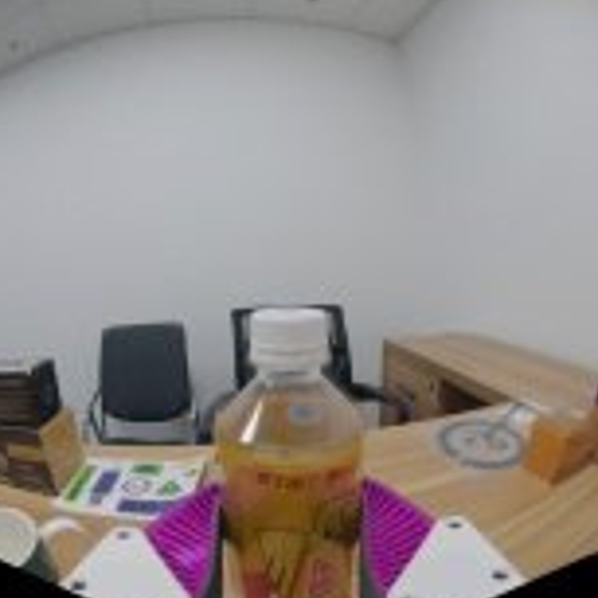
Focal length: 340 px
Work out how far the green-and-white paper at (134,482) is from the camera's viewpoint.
about 34.2 cm
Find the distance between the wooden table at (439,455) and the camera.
about 40.6 cm
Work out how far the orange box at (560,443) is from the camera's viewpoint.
about 28.4 cm
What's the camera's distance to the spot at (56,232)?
about 132.5 cm
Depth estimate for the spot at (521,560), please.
about 18.0 cm
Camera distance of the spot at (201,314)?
about 148.7 cm
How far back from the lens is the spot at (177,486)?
about 34.6 cm
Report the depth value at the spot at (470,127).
about 121.8 cm
